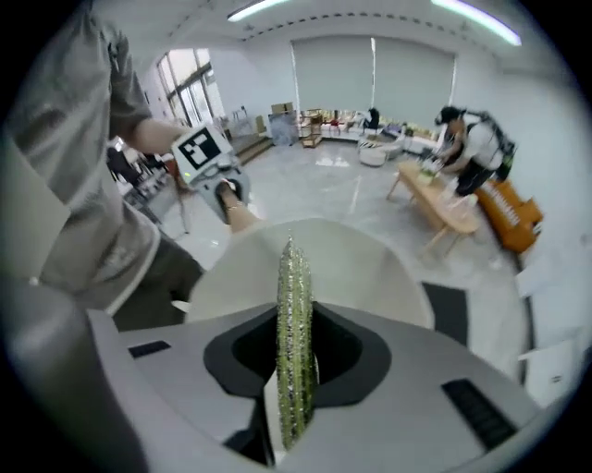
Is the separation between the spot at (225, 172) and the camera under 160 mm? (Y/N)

N.

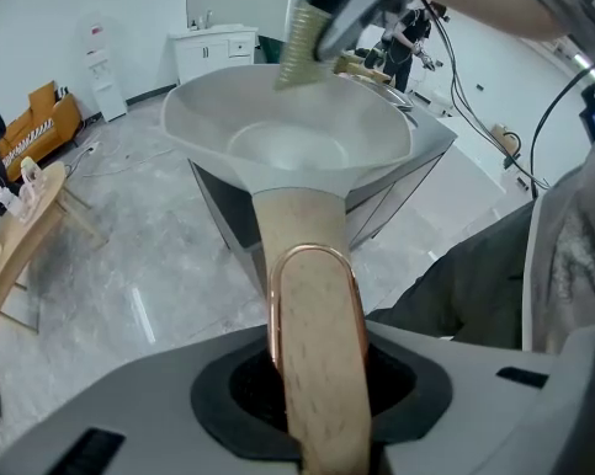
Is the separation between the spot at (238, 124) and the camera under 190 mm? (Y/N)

N.

